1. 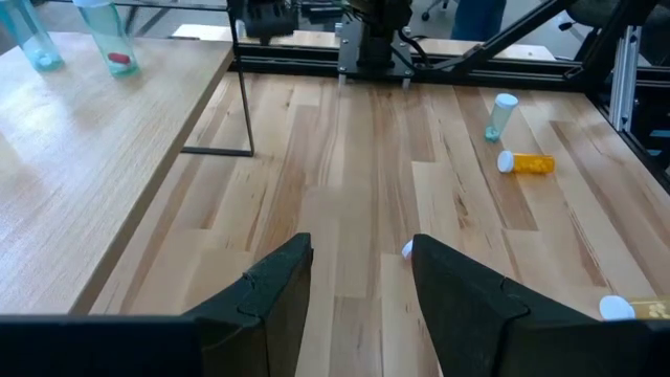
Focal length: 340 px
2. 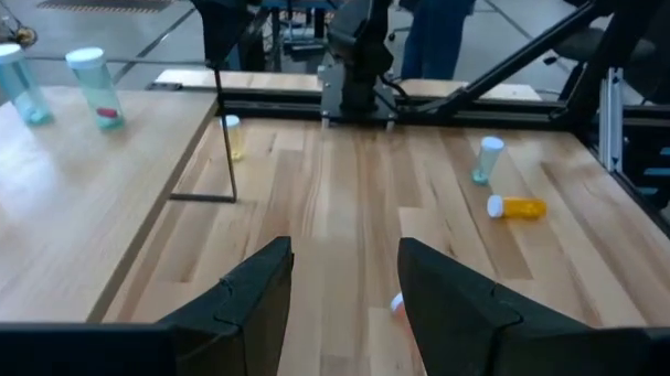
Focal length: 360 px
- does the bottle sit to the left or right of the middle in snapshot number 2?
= left
